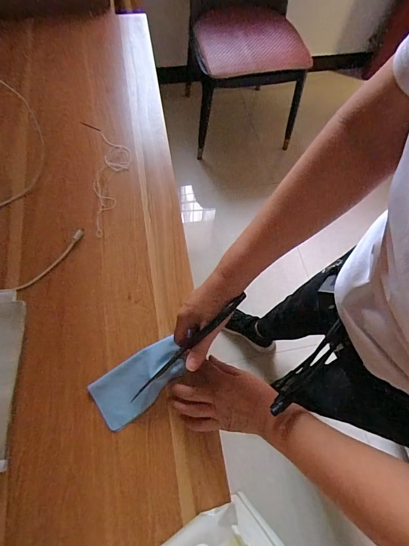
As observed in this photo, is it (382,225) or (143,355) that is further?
(143,355)

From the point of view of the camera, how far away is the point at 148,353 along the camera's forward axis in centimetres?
45.9

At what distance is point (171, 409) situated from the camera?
16.78 inches

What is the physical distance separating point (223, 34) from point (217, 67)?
0.203 metres

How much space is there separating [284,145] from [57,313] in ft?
5.610

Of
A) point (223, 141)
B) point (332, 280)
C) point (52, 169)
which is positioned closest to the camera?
point (332, 280)

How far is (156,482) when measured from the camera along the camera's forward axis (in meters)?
0.405

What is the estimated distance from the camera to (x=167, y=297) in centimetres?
51.0

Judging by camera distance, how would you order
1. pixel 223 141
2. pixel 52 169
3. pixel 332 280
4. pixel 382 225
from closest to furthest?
pixel 382 225 < pixel 332 280 < pixel 52 169 < pixel 223 141

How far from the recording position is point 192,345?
40.5cm

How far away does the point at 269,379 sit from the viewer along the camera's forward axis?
4.104 feet

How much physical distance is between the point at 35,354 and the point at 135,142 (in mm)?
432

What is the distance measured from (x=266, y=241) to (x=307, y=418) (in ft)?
0.685

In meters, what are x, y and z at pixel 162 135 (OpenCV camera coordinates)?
(-0.088, -0.286, 0.670)

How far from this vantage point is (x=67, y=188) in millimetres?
587

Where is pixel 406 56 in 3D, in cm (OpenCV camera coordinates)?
(15.3, -16.4, 24.4)

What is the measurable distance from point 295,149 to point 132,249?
5.414 feet

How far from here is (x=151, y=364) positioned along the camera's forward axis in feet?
1.469

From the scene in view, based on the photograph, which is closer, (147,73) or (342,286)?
(342,286)

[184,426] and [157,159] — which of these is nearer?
[184,426]

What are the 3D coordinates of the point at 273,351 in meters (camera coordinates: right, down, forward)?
(0.274, 0.308, 1.271)

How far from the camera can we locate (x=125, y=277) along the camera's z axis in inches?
20.68

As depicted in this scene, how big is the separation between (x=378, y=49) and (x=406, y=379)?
8.031 ft
